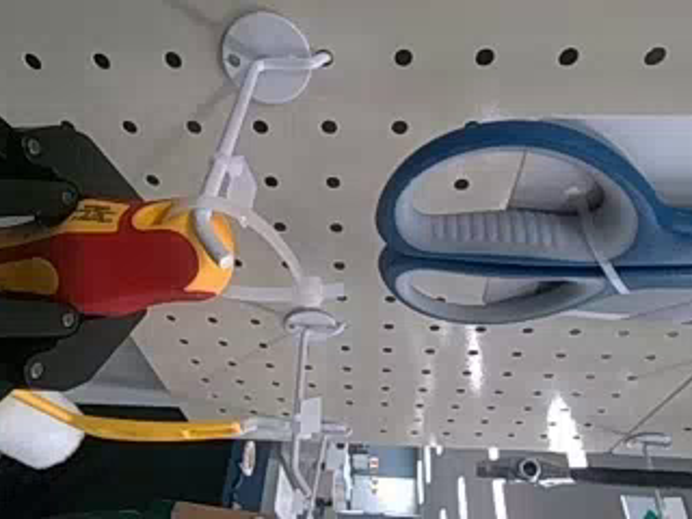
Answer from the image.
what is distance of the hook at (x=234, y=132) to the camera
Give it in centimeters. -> 14.1 cm
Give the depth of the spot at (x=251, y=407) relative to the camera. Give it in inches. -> 16.1 in
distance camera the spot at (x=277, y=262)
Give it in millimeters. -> 260 mm
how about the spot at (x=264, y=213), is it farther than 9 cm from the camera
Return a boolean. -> true
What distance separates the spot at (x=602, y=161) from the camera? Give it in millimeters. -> 94 mm
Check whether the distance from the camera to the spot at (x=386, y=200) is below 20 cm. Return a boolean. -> true
